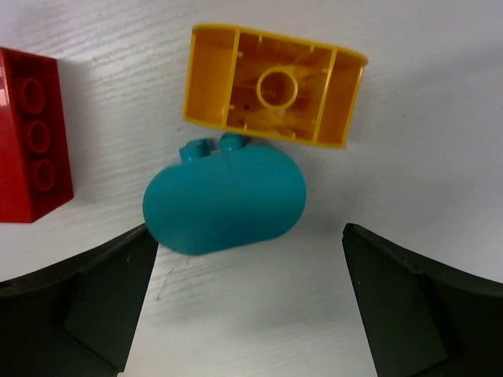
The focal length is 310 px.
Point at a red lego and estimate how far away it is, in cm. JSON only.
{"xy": [35, 177], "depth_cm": 12.2}
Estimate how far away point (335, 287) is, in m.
0.164
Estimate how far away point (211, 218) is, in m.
0.117
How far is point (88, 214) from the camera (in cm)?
15.0
